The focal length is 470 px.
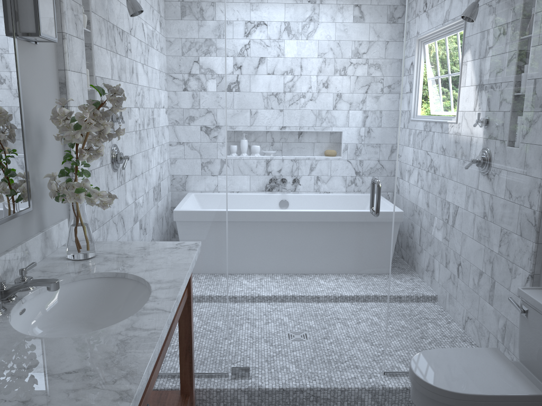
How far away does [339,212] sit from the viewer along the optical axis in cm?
540

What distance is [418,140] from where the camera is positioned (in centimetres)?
601

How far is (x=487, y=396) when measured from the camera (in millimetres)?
1745

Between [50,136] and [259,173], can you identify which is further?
[259,173]

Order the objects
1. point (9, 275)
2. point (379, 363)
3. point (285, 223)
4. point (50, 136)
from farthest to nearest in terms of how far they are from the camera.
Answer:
point (285, 223) > point (379, 363) > point (50, 136) > point (9, 275)

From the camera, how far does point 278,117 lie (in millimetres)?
6447

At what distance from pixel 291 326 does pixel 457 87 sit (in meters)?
3.71

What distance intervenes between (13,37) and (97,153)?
501 mm

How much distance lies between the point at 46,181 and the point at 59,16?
2.42ft

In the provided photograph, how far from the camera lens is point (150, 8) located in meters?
6.49

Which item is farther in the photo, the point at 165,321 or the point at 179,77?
the point at 179,77

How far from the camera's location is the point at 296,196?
20.1 ft

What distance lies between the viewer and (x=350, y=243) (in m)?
5.39

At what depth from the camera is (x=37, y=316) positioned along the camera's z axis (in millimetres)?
1611

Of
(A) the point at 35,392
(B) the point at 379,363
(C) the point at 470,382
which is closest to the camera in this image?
(A) the point at 35,392

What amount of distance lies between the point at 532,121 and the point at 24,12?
4.89m

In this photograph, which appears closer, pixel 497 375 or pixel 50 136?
pixel 497 375

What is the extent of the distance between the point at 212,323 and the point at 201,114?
3117mm

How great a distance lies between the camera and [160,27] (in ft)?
22.0

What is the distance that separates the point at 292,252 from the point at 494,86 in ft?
9.69

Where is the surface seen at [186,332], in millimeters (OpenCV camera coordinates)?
(-388, 595, 2159)

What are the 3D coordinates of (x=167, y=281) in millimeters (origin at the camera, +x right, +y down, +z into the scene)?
(-376, 285, 1705)

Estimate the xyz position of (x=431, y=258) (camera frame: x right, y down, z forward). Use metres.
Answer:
(1.83, 0.64, 5.35)
